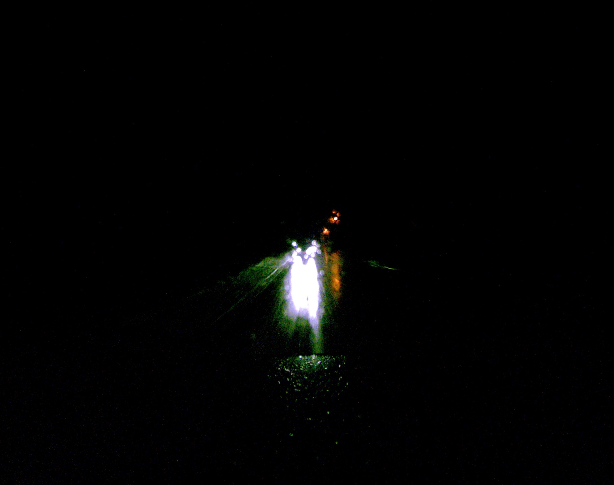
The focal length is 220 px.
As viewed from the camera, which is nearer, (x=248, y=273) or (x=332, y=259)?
(x=248, y=273)

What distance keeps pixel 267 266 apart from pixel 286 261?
3.90 meters

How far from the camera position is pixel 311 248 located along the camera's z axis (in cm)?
2688

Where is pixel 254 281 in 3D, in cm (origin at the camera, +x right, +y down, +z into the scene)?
(-230, 157, 931)

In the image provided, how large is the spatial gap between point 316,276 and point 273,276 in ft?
7.27

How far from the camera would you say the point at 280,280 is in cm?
1009

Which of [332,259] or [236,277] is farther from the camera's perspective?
[332,259]

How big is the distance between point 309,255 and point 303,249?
2.07 m

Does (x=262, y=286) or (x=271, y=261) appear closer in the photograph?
(x=262, y=286)

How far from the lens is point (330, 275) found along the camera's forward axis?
36.3 ft

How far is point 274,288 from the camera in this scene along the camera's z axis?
27.1 feet

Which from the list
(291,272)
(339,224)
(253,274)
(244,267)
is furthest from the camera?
(339,224)

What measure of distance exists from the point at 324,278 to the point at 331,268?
152 inches

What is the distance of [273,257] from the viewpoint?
2239 centimetres

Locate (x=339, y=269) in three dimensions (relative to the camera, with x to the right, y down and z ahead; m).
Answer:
(1.94, 1.54, 13.30)

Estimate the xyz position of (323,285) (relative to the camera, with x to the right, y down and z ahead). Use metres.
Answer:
(0.64, 1.61, 8.67)

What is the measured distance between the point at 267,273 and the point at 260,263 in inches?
177

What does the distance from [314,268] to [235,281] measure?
6.09 metres

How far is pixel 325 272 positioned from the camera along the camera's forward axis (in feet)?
40.0

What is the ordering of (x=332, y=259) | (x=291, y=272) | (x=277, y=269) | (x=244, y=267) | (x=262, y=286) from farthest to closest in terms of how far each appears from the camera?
(x=332, y=259) → (x=244, y=267) → (x=277, y=269) → (x=291, y=272) → (x=262, y=286)

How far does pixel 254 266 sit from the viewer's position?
13821mm

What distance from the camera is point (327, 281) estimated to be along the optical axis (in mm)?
9328

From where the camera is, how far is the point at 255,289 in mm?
7765
